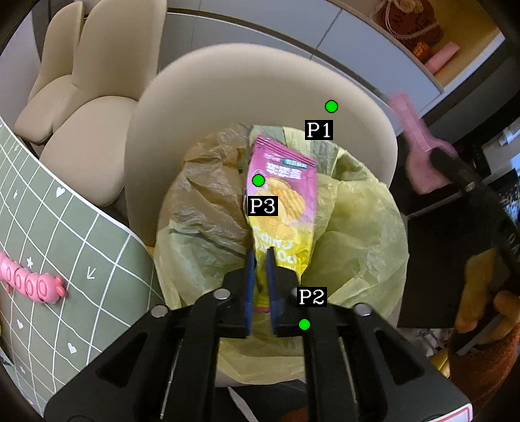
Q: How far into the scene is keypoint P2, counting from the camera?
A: About 6.4 cm.
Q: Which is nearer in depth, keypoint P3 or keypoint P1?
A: Keypoint P3.
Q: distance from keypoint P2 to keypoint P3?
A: About 10.7 cm.
